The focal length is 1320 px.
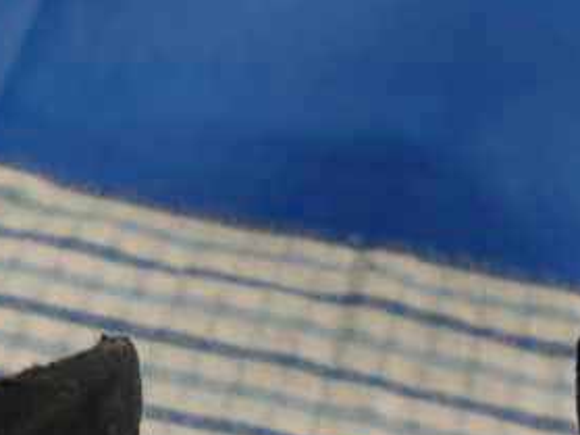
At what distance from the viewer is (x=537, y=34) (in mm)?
523

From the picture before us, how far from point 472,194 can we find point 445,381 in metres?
0.086

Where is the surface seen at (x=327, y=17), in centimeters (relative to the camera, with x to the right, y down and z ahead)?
(1.5, -7.8, 52.7)

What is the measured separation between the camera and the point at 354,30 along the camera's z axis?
0.522 meters

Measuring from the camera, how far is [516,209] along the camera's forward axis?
17.76 inches

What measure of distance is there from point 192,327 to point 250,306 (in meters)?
0.020

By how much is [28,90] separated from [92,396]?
1.215ft

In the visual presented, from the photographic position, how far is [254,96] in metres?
0.491

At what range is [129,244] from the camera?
43.3 cm

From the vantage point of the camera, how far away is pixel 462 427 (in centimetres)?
38.1

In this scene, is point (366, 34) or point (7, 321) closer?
point (7, 321)

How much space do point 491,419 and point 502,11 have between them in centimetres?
20.7

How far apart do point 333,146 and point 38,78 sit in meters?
0.113

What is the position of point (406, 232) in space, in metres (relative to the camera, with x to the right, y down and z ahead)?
(0.039, 0.005, 0.442)

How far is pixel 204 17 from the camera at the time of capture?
524mm

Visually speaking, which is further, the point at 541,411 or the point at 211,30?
the point at 211,30

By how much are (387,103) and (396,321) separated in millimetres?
109

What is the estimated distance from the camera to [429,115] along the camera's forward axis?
48.6 centimetres

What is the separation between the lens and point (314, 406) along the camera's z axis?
0.386 meters

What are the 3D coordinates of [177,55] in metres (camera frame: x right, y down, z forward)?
(-0.042, -0.061, 0.507)
